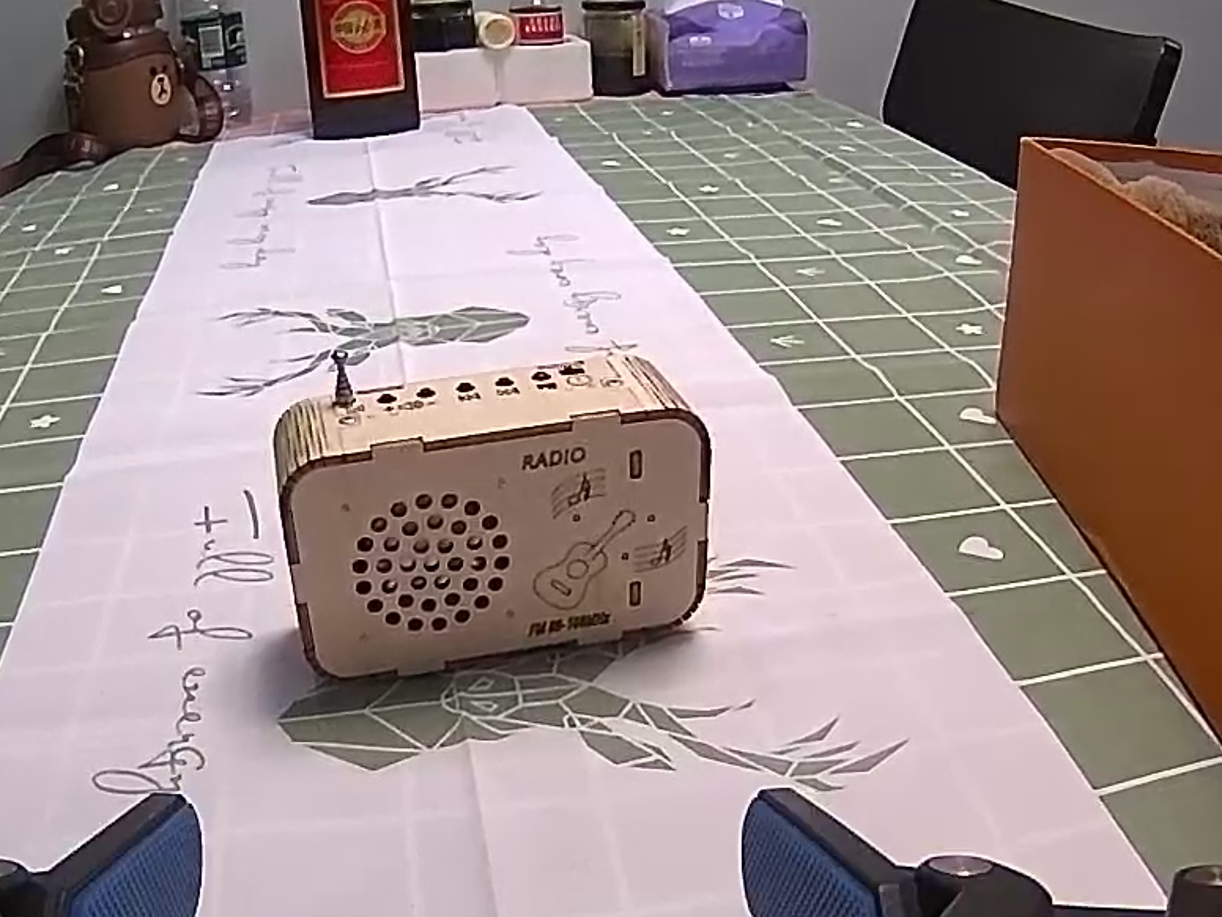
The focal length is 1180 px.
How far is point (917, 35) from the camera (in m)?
0.992
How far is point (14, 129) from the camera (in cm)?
110.0
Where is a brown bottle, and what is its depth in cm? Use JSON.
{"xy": [358, 25], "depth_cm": 94.5}
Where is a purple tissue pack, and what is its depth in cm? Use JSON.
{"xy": [728, 30], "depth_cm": 106.2}
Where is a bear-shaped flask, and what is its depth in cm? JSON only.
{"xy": [125, 71], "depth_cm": 99.9}
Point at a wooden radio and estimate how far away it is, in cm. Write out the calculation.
Location: (487, 512)
Endpoints: (282, 529), (711, 497)
Size in the image = √((711 − 282)² + (529 − 497)²) = 430 px
Physical size ≈ 11.4 cm
Depth = focal length × physical size / size in the image = 1180 × 11.4 / 430 = 31.3 cm
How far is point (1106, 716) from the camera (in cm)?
28.8
